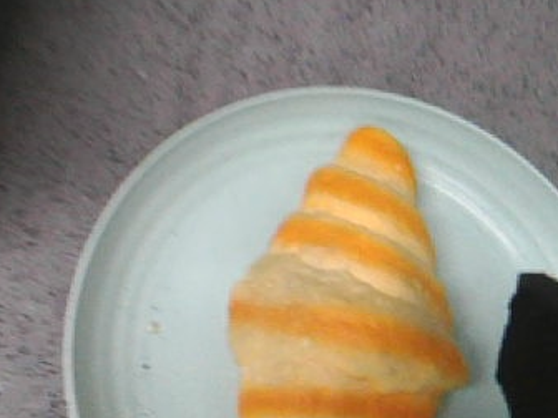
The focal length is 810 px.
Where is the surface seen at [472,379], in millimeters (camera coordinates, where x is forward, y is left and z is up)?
(318, -72, -63)

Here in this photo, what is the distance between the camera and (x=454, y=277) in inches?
13.03

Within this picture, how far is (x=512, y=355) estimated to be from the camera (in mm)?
117

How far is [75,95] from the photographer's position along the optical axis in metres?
0.353

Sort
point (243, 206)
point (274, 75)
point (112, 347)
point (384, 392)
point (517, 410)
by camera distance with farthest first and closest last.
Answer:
1. point (274, 75)
2. point (243, 206)
3. point (112, 347)
4. point (384, 392)
5. point (517, 410)

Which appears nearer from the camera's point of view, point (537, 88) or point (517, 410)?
point (517, 410)

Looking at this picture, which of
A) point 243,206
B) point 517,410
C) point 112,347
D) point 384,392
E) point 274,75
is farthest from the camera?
point 274,75

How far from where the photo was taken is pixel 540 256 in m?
0.329

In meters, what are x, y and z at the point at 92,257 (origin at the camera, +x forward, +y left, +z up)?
(0.298, 0.069, -0.018)

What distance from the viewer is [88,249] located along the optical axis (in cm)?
29.8

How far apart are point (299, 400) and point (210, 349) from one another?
53 millimetres

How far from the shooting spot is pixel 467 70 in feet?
1.228

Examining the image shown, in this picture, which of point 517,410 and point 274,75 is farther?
point 274,75

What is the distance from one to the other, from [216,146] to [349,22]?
99 millimetres

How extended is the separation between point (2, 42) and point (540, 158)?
0.245m

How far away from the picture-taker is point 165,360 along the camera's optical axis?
310mm

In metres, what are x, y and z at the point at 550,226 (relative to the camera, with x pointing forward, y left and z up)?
(0.325, -0.104, -0.006)

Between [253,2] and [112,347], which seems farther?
[253,2]

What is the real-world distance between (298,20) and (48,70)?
0.386 feet

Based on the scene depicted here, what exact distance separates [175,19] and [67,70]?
0.184 ft

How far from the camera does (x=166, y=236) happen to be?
1.068ft

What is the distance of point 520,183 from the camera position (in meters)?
0.329
